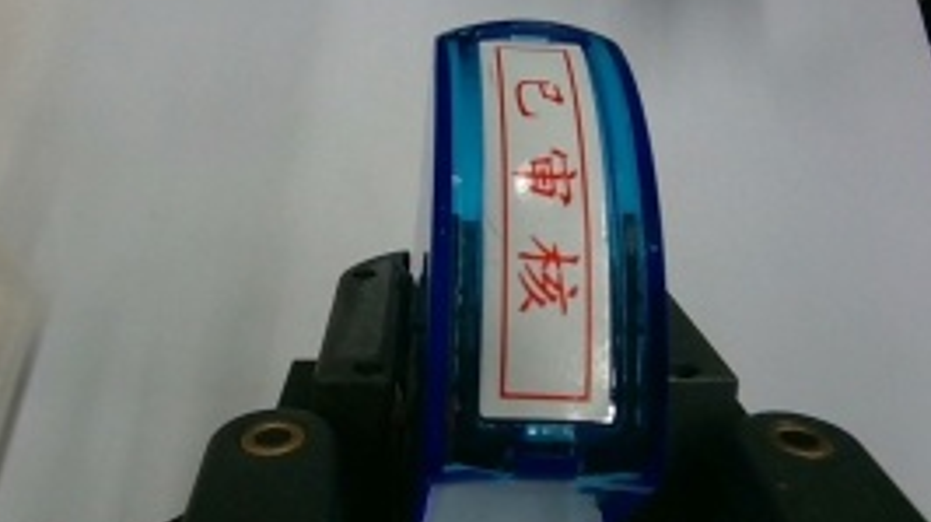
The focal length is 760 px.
Q: Give your best guess for how wide the red-lettered white label near x=547, y=250 is. [m]
A: 0.012 meters
Q: Along the viewing direction, how far away is the red-lettered white label near x=547, y=250?
A) 0.073 meters
B) 0.040 meters
A: A
